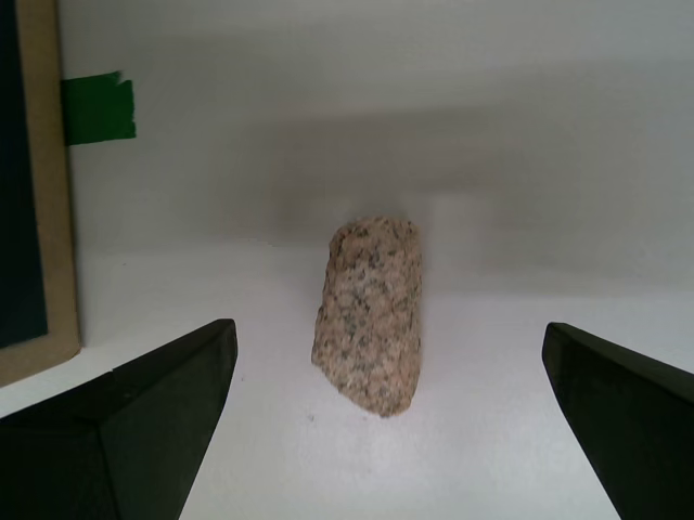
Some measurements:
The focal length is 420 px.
distance to the point at column 239, row 173 minus distance to the point at column 357, row 270 = 33 mm
the point at column 209, row 503 observed depth = 181 mm
Euclidean the point at column 345, row 483–the point at column 357, row 270 = 94 mm
the point at column 345, row 483 depth from viewpoint = 169 mm
depth reading for the point at column 496, row 402 = 155 mm
the point at column 231, row 231 depth value = 168 mm
the point at column 259, row 224 z distance from camera = 165 mm
